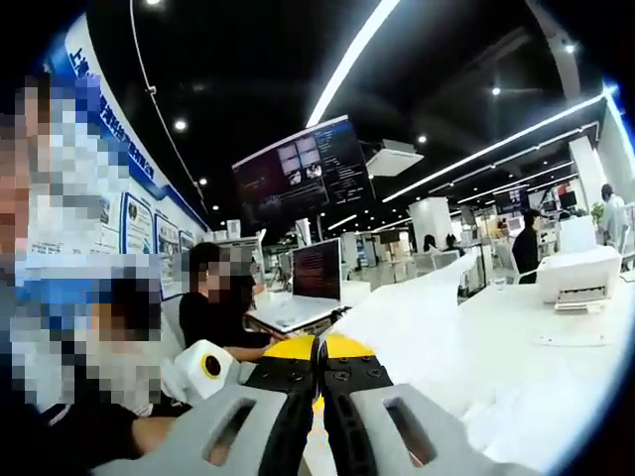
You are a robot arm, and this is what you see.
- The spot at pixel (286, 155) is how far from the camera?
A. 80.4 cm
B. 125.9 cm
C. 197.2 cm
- A
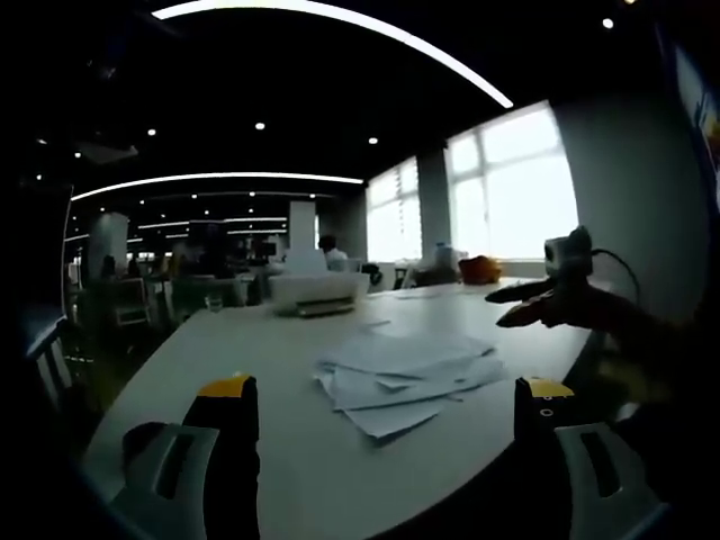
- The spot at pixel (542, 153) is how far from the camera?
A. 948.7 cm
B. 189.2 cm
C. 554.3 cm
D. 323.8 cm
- B
